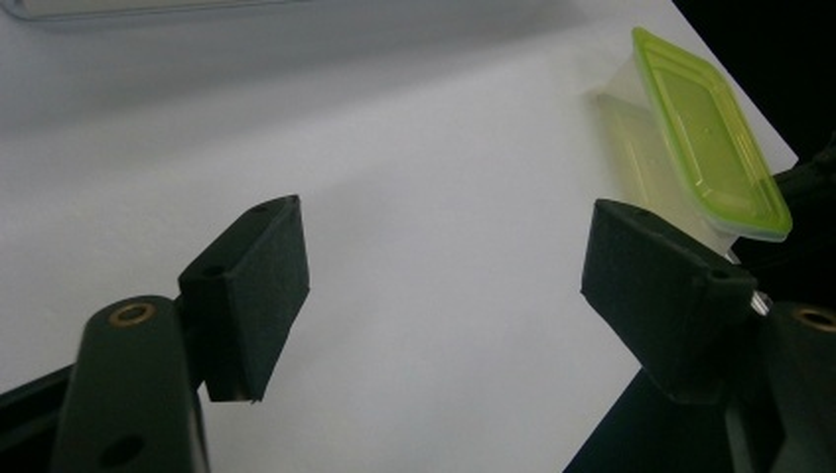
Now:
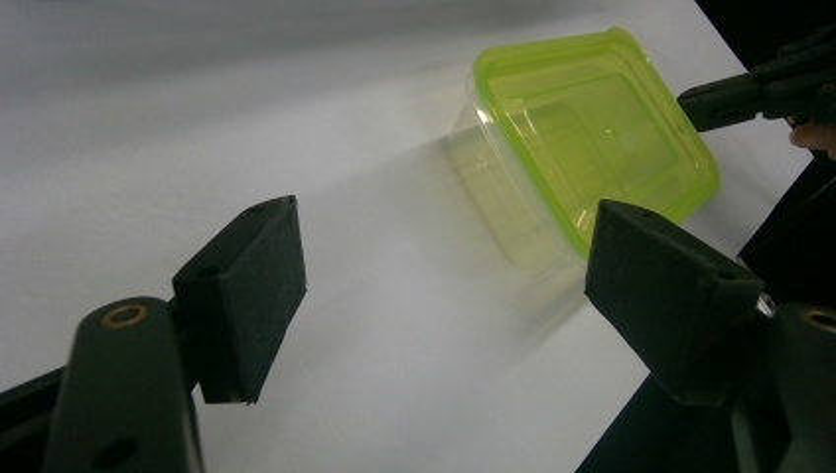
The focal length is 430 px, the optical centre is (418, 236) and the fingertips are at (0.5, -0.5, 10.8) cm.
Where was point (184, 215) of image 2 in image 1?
[190, 222]
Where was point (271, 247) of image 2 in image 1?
[275, 246]
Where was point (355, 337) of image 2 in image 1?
[360, 335]
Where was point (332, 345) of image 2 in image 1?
[337, 344]
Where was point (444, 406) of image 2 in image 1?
[444, 405]
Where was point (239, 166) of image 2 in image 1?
[245, 175]
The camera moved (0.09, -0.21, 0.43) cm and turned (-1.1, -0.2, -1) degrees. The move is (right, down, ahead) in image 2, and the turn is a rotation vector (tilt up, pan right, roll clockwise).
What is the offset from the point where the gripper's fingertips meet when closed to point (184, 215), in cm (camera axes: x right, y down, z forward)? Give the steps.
Match in image 1: (190, 222)
Lens distortion: small
With the camera's turn undone = (190, 222) rotated by (1.1, 0.2, 1) degrees = (192, 210)
Shift in x = 192 - 184 = 8 px, too small to triangulate
Depth ~ 15.1 cm
Right of the camera = (x - centre x) * depth / focal length = (184 - 418) * 15.1 / 430 = -8.2 cm
Down from the camera = (y - centre y) * depth / focal length = (215 - 236) * 15.1 / 430 = -0.7 cm
Offset = (right, down, depth) - fingertips = (-8.2, -0.7, 15.1) - (0.5, -0.5, 10.8) = (-8.7, -0.2, 4.3) cm
Is that point where the fingertips would close? no
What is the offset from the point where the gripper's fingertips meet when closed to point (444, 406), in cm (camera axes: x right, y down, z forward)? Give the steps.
Match in image 1: (444, 405)
Lens distortion: small
With the camera's turn undone = (444, 405) rotated by (1.1, 0.2, 1) degrees = (442, 396)
Shift in y = 396 - 406 = -10 px
Pixels from centre = 396 - 236 = 160 px
Depth = (focal length * move down - pixels from centre * move ahead) / shift = (430 * (-0.21) - 160 * 0.43) / (-10) = (-90.3 - 68.8) / (-10) = -159.1 / (-10) = 15.9 cm
Right of the camera = (x - centre x) * depth / focal length = (444 - 418) * 15.9 / 430 = 1.0 cm
Down from the camera = (y - centre y) * depth / focal length = (406 - 236) * 15.9 / 430 = 6.3 cm
Offset = (right, down, depth) - fingertips = (1.0, 6.3, 15.9) - (0.5, -0.5, 10.8) = (0.5, 6.8, 5.1) cm
Is that point where the fingertips would close? no
